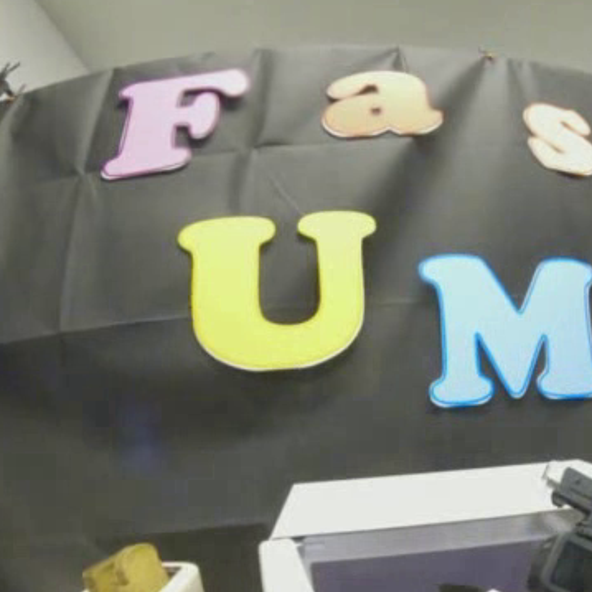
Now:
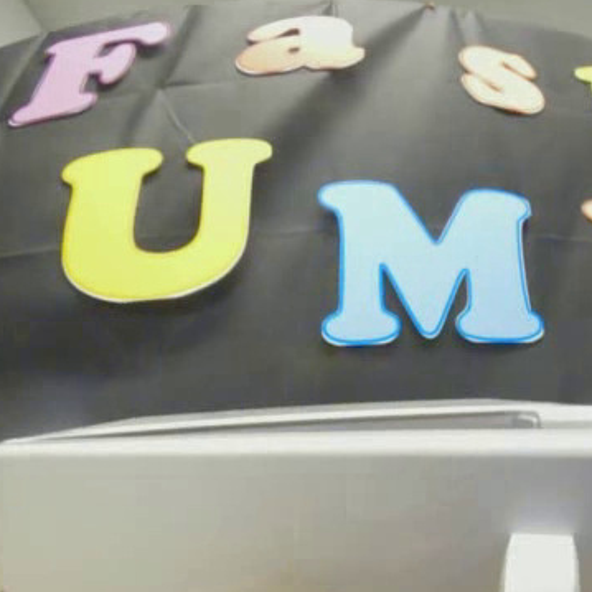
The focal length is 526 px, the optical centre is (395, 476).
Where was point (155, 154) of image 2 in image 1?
[267, 223]
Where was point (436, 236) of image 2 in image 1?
[519, 305]
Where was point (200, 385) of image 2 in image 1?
[331, 441]
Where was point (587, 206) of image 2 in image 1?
out of view
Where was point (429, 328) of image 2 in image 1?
[516, 389]
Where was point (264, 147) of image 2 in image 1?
[368, 221]
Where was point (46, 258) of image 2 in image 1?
[177, 325]
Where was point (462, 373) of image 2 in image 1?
[543, 426]
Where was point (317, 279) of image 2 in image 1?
[422, 347]
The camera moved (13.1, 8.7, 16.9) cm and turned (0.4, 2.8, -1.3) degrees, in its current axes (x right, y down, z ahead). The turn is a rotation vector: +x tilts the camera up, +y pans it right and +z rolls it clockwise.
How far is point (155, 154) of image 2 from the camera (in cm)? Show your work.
Same point in image 1: (267, 223)
Lens distortion: too large to triangulate
Depth: about 64.5 cm
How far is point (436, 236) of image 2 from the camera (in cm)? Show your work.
Same point in image 1: (519, 305)
Lens distortion: too large to triangulate
Depth: about 78.2 cm
